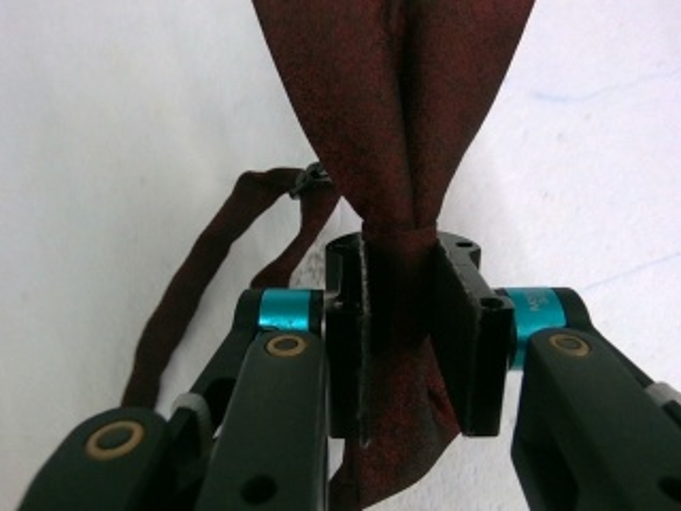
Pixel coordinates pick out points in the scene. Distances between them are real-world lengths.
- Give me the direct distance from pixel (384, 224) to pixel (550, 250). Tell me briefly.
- About 10.9 centimeters apart.
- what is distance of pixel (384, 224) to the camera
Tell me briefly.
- 9.5 centimeters, roughly.
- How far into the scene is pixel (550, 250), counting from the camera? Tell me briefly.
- It's 17.7 centimeters away.
